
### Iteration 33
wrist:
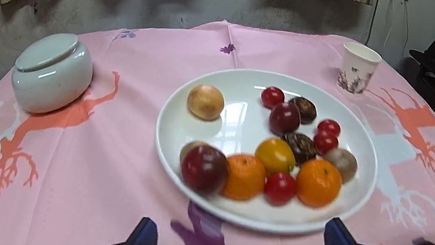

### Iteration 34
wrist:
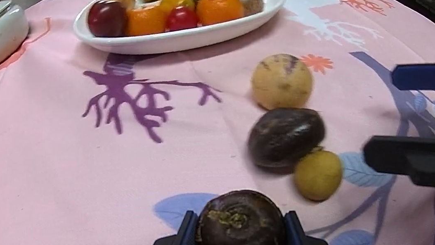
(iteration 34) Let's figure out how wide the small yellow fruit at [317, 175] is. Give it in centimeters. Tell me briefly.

2.9 centimetres wide.

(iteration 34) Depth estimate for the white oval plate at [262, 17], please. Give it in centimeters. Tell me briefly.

Around 20.8 centimetres.

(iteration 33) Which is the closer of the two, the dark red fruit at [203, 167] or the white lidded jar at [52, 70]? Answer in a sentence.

The dark red fruit is nearer the lens.

